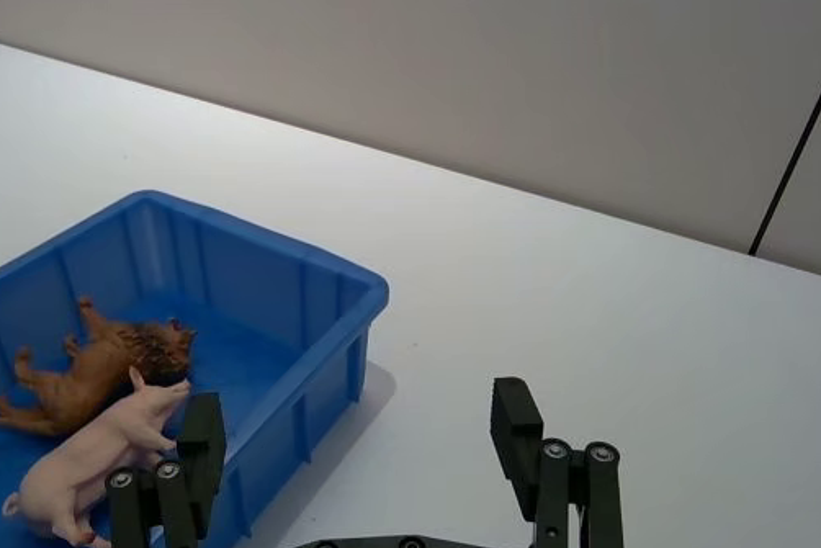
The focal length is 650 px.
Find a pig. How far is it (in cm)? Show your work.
Position in the image: (56, 496)
Endpoints: (50, 535), (146, 383)
Span in pixels = √((146 - 50)² + (535 - 383)²) = 180 px
True span ≈ 8.0 cm
Depth = focal length × true span / span in pixels = 650 × 8.0 / 180 = 28.9 cm
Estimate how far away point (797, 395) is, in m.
0.360
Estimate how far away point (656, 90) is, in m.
0.461
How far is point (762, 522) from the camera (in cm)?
29.5
